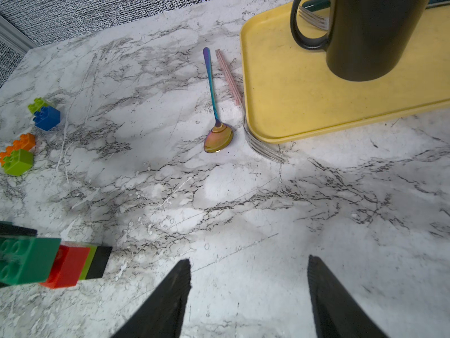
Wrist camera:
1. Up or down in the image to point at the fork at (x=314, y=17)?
Should be up.
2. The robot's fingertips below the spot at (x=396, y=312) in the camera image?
No.
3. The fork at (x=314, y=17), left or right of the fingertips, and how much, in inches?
About 3.6in right, I think.
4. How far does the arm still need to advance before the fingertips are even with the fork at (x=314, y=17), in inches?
10.5in or so.
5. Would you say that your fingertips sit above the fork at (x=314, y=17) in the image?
No.
